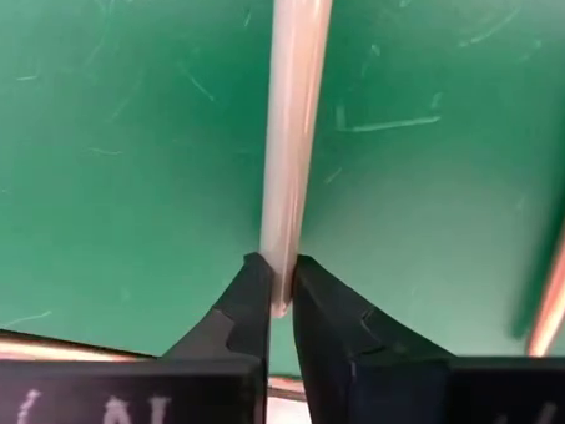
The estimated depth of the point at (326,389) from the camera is 76 millimeters.
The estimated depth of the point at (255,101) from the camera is 92 millimeters.
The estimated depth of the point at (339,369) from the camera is 68 millimeters.
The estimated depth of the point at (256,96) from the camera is 92 millimeters.
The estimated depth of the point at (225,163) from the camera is 100 millimeters.
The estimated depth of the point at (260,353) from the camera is 61 millimeters.
